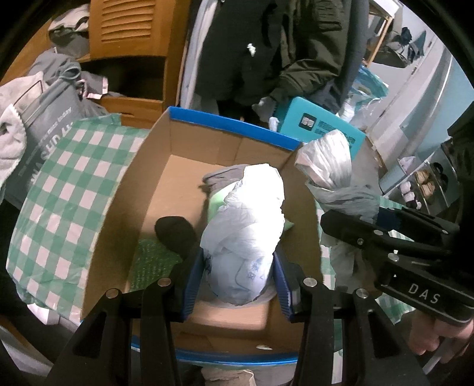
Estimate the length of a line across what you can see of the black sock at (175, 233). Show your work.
Physical size ≈ 4.9 cm
Edges: (165, 248), (186, 219)
Apparent size = sqrt((186 - 165)^2 + (248 - 219)^2) = 36 px
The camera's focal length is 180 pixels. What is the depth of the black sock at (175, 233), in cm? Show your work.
Depth = focal length * physical size / apparent size = 180 * 4.9 / 36 = 24.5 cm
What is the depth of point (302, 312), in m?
0.06
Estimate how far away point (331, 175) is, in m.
0.11
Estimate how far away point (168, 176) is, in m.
0.31
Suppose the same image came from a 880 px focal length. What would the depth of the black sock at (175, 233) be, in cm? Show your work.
Depth = focal length * physical size / apparent size = 880 * 4.9 / 36 = 119.8 cm
